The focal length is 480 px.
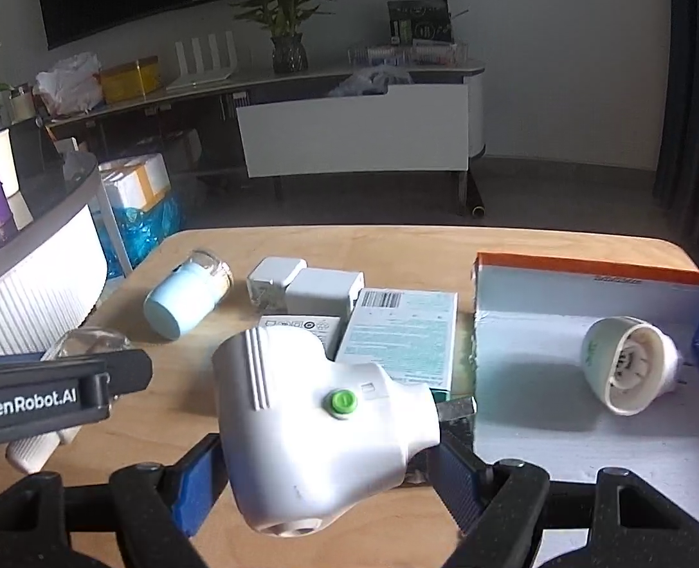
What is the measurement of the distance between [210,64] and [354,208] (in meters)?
0.724

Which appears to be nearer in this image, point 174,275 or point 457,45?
point 174,275

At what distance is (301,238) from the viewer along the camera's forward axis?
0.475 m

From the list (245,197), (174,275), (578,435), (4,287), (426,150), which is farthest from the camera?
(245,197)

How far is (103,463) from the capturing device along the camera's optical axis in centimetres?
25.3

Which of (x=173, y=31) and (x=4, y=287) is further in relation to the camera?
(x=173, y=31)

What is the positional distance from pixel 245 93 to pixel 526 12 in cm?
90.3

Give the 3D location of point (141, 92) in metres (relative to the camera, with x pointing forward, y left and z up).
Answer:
(1.404, 0.682, 0.655)

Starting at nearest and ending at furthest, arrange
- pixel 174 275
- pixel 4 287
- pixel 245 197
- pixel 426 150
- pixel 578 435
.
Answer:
pixel 578 435, pixel 174 275, pixel 4 287, pixel 426 150, pixel 245 197

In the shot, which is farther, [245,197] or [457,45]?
[245,197]

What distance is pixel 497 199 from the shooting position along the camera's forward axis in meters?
1.406

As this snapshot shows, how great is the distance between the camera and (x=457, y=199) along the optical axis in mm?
1420

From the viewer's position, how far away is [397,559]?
0.197 metres

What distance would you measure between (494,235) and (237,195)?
1.281m

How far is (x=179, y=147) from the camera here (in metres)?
1.464

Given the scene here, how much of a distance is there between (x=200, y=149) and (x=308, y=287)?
1.338 m

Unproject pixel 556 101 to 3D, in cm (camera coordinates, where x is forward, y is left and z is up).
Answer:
(138.9, -68.0, 60.9)

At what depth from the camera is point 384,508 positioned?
22.0 centimetres

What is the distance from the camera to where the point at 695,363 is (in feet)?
0.891

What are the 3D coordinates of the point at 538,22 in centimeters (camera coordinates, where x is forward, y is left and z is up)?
(126.3, -59.9, 83.5)

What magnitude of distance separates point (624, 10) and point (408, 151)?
0.919 meters

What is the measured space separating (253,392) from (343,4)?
1.537 m

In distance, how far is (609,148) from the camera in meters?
1.428
